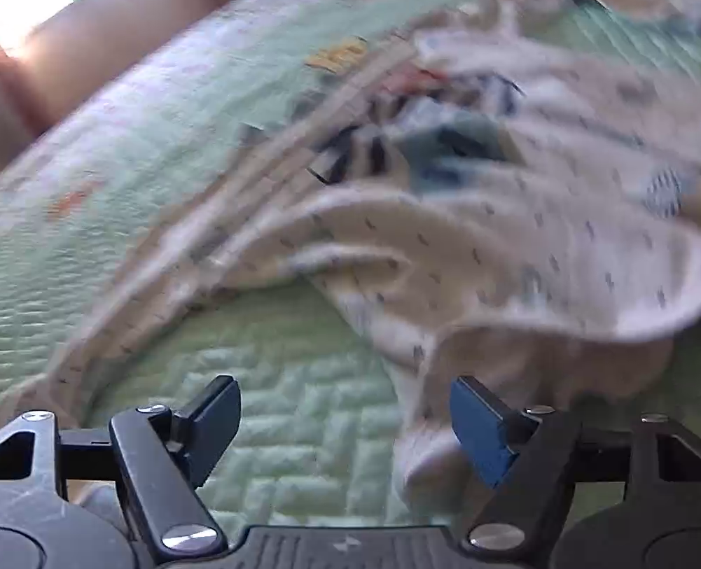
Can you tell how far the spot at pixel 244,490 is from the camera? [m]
0.201 m from the camera.
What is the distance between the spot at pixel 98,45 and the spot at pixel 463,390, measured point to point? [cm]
approx 248.9 cm
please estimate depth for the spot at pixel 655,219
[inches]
Estimated at 7.2 in.
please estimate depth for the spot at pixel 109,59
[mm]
Somewhere near 2057 mm.
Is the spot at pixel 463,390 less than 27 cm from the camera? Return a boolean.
True
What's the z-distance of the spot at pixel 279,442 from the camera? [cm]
Roughly 21.3 cm from the viewpoint.
